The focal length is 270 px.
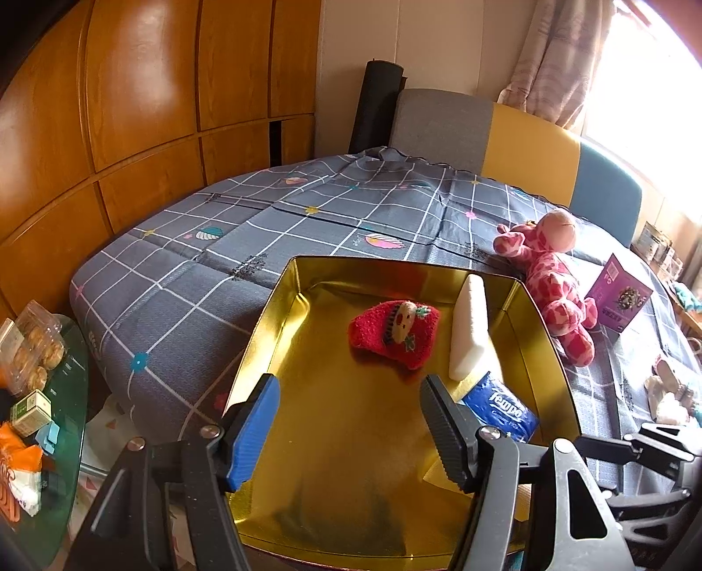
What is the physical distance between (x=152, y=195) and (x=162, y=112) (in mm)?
257

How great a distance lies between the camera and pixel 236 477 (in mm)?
61

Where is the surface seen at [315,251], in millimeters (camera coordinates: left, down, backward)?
(51, -83, -405)

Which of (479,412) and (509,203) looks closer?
(479,412)

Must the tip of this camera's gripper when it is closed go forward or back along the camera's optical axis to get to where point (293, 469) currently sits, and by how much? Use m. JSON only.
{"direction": "forward", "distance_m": 0.047}

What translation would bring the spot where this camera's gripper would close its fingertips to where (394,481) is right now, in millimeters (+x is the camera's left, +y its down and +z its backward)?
(-35, 98, -42)

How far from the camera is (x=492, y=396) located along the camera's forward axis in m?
0.193

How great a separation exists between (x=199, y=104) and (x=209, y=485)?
974 mm

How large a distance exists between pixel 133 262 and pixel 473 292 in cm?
53.2

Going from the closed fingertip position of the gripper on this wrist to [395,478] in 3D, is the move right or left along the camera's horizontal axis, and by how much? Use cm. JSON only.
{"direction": "right", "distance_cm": 3.7}

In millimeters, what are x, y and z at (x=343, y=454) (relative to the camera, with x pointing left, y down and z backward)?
(4, 116, -189)

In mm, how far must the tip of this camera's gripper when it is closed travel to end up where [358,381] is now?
114

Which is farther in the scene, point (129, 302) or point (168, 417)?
point (129, 302)

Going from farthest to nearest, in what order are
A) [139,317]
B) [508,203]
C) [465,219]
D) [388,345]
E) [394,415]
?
[508,203] → [465,219] → [139,317] → [388,345] → [394,415]

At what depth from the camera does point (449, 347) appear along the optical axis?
267mm

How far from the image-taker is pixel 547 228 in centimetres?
33.0

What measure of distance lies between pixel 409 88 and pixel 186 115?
0.842 metres

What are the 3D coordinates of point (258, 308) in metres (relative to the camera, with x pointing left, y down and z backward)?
(0.108, 0.003, -0.309)

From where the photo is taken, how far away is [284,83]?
85.5 cm

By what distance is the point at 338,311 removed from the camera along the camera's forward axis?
11.84 inches

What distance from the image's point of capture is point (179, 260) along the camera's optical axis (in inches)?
14.72

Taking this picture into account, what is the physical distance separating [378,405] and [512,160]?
3.220ft

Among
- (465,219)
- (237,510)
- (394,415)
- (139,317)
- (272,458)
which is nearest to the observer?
(237,510)

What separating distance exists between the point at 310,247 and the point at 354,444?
303 millimetres

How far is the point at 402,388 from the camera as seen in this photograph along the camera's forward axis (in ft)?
0.767

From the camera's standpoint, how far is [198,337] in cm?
26.8

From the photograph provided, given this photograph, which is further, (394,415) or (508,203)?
(508,203)
